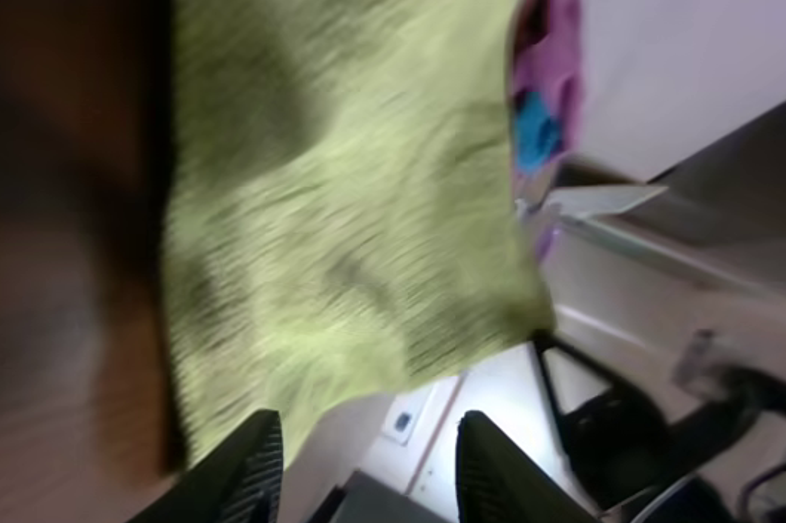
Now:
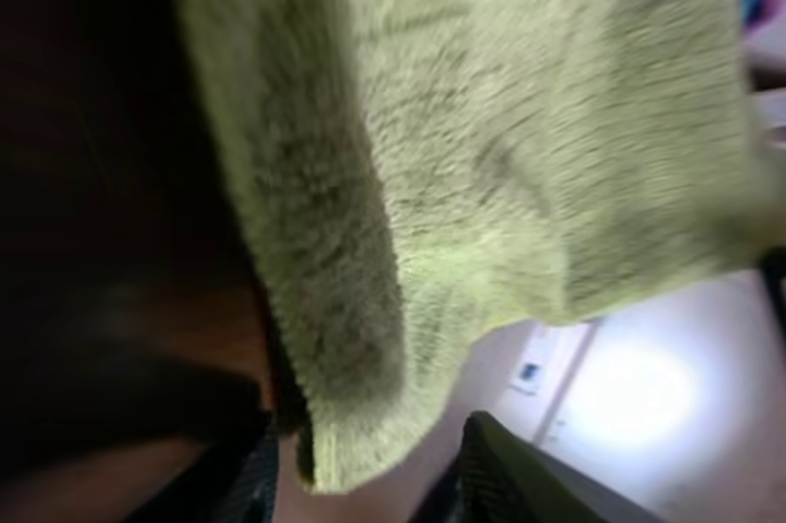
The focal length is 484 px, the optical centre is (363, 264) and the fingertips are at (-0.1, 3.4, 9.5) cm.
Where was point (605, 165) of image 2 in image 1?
[432, 267]
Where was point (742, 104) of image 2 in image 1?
[513, 232]
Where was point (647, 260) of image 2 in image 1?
[463, 337]
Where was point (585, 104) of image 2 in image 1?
[418, 223]
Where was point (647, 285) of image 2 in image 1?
[463, 357]
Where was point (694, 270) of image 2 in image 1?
[491, 344]
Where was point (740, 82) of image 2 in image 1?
[514, 217]
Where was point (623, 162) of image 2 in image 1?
[444, 265]
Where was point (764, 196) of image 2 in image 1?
[529, 294]
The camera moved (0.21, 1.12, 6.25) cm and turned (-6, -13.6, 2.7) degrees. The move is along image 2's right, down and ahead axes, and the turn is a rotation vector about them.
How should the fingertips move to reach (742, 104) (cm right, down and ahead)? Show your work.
In image 1: (513, 232)
Lens distortion: small
Without the rotation = (513, 232) rotated by (6, 13.6, -2.7) degrees = (652, 163)
Shift in x = 652 - 742 = -90 px
Pixels from centre = 652 - 363 = 289 px
Depth = (focal length × move right - pixels from centre × move ahead) / shift = (484 × 0.21 - 289 × 6.25) / (-90) = (101.64 - 1806.25) / (-90) = -1704.61 / (-90) = 18.9 cm
Right of the camera ≈ 15.0 cm
Down from the camera ≈ -6.4 cm
Offset = (right, down, depth) - fingertips = (15.0, -6.4, 18.9) - (-0.1, 3.4, 9.5) = (15.1, -9.8, 9.4) cm
Between the fingers? no
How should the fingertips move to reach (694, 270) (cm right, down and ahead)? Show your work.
In image 1: (491, 344)
Lens distortion: small
Without the rotation = (491, 344) rotated by (6, 13.6, -2.7) degrees = (625, 288)
Shift in x = 625 - 694 = -69 px
Pixels from centre = 625 - 363 = 262 px
Depth = (focal length × move right - pixels from centre × move ahead) / shift = (484 × 0.21 - 262 × 6.25) / (-69) = (101.64 - 1637.5) / (-69) = -1535.86 / (-69) = 22.3 cm
Right of the camera ≈ 15.5 cm
Down from the camera ≈ 0.3 cm
Offset = (right, down, depth) - fingertips = (15.5, 0.3, 22.3) - (-0.1, 3.4, 9.5) = (15.6, -3.1, 12.8) cm
Between the fingers? no
